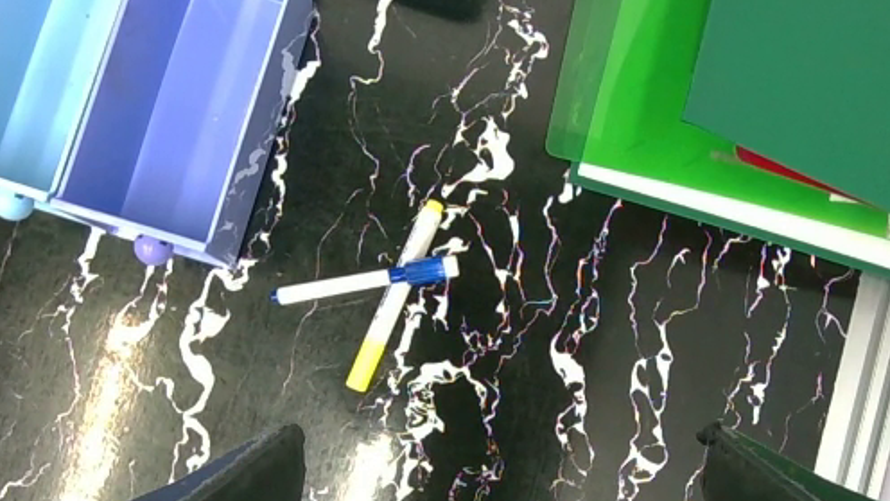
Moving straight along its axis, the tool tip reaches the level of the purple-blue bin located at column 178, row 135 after 280 mm.
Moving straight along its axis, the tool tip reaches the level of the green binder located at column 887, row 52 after 260 mm.
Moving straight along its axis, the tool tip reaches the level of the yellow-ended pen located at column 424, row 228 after 250 mm.
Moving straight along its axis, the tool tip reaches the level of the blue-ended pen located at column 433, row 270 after 216 mm.
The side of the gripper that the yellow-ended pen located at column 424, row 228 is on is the left.
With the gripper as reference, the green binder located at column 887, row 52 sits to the right.
